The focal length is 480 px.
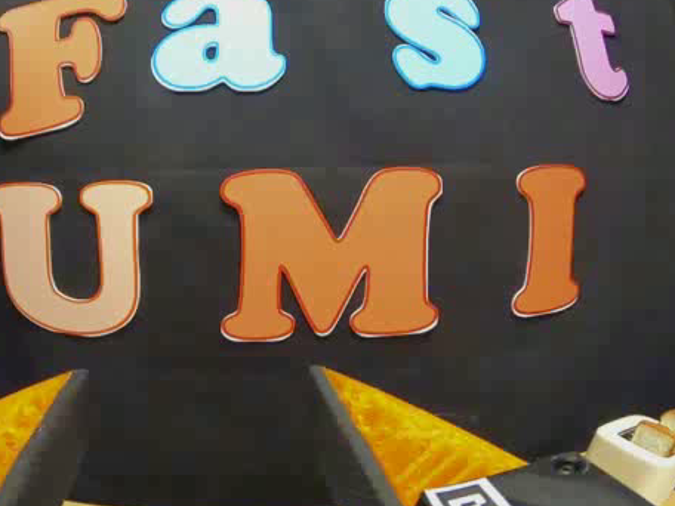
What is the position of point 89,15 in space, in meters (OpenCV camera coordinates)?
(-0.455, -0.523, 0.710)

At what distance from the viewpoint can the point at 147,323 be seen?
2.470 feet

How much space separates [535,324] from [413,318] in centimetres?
23.2

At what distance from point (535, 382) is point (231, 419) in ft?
1.801

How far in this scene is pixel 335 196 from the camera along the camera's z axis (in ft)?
2.499

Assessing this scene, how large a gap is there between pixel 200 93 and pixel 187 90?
0.081ft

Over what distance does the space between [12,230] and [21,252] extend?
2.04 inches

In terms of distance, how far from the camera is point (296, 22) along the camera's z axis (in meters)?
0.758

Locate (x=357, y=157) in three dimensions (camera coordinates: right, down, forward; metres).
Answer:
(0.037, -0.175, 0.767)

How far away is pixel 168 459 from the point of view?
78.6 cm

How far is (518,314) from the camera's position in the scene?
802 millimetres

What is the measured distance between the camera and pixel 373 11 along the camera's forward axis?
0.773 meters

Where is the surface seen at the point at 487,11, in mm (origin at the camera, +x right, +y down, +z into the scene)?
(335, -509, 795)

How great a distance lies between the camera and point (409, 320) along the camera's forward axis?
2.578 feet

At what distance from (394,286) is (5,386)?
32.54 inches

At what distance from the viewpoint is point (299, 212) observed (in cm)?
74.9

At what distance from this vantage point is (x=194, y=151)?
737mm

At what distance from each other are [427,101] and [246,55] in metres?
0.329
